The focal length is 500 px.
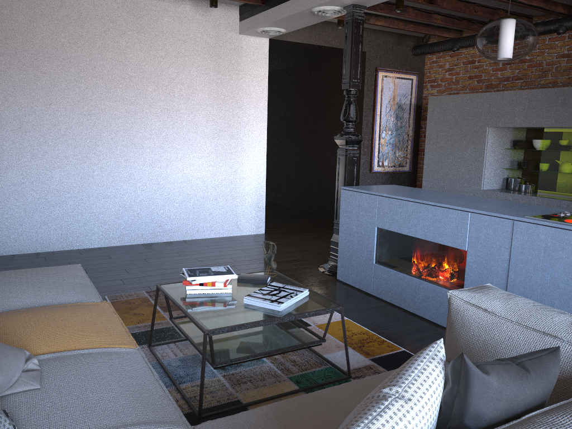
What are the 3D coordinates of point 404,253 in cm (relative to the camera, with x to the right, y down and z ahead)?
(88, 26, 367)

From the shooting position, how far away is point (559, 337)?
1.65 metres

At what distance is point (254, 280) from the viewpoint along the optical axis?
288 cm

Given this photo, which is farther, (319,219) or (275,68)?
(275,68)

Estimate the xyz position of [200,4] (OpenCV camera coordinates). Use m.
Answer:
(-0.96, -2.39, 5.53)

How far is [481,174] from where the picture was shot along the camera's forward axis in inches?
227

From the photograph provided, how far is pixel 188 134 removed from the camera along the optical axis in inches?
225

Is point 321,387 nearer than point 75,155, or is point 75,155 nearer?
point 321,387

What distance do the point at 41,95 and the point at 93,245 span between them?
5.30 ft

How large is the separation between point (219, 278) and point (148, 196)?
10.4ft

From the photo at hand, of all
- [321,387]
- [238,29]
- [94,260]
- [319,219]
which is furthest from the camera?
[319,219]

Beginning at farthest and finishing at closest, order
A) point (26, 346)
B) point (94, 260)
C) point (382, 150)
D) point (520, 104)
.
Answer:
point (382, 150) > point (520, 104) > point (94, 260) > point (26, 346)

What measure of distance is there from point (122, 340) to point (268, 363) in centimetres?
91

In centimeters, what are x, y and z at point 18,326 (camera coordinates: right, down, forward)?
(-116, 47, 215)

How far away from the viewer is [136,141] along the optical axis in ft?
17.8

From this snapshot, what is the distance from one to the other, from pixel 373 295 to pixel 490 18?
3.60m

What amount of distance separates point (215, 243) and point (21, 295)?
10.4 ft

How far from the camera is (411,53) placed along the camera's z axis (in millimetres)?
7167

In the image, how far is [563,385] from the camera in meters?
1.57

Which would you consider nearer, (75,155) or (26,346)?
(26,346)

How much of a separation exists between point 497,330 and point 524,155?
487 centimetres

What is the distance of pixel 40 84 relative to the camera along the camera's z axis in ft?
16.0

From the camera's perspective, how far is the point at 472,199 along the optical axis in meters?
3.63
